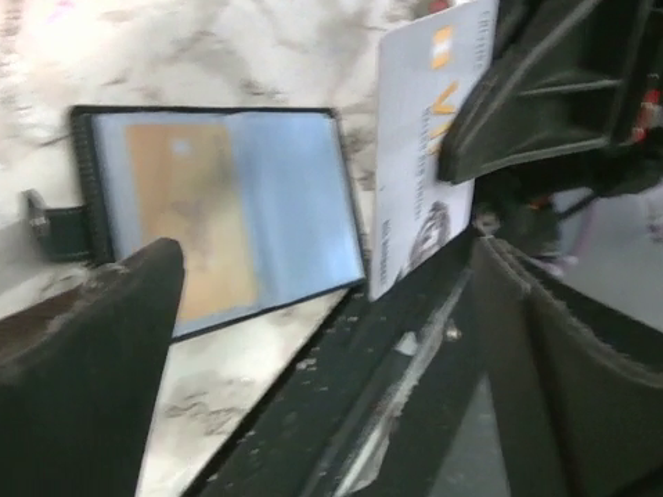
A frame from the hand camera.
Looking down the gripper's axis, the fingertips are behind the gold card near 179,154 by 9.7cm.
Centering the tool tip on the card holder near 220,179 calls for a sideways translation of 5.6cm to the left.
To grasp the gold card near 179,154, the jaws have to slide left.
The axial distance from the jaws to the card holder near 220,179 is 9.8cm.
